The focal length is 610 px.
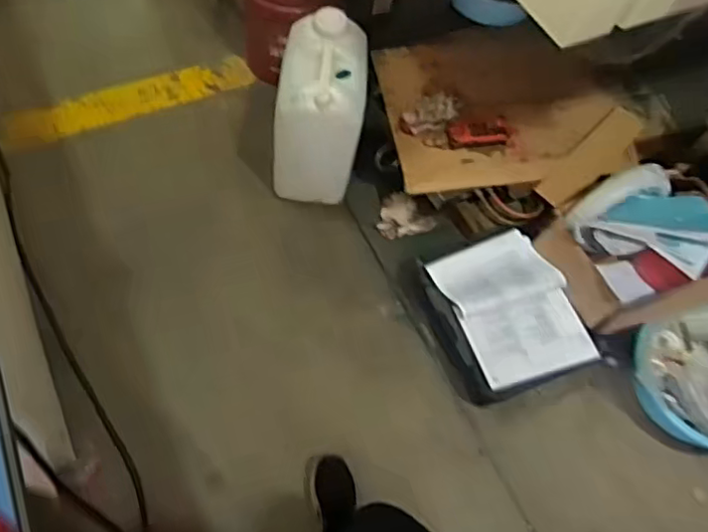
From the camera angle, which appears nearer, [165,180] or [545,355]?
[545,355]

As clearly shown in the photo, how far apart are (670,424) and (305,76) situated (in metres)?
1.186

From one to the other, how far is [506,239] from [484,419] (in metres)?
0.448

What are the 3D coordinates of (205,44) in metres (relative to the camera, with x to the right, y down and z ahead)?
(-0.496, -0.736, 1.928)

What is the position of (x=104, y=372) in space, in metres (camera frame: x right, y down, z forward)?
(-0.721, 0.303, 1.715)

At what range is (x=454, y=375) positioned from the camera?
158.2cm

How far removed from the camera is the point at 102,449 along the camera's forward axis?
1336mm

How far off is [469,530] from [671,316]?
729 millimetres

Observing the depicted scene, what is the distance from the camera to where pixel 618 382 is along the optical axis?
1617 millimetres

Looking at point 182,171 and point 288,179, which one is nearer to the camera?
point 288,179

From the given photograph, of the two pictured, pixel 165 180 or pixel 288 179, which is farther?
pixel 165 180

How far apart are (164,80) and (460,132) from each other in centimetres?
94.7

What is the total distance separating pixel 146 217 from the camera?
185.2cm

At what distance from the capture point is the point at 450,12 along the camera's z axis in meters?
1.838

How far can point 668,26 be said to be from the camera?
140.9 centimetres

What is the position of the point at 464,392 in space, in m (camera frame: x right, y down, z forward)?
(0.267, 0.309, 1.568)

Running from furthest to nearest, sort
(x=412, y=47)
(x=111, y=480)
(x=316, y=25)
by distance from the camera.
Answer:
(x=412, y=47) → (x=316, y=25) → (x=111, y=480)

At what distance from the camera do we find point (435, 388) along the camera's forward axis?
155.1 centimetres

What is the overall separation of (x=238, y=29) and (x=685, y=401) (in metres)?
1.724

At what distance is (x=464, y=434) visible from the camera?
1.527 metres

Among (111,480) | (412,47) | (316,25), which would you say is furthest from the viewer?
(412,47)

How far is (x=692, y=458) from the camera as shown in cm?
153.7

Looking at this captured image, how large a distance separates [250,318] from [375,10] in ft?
3.195
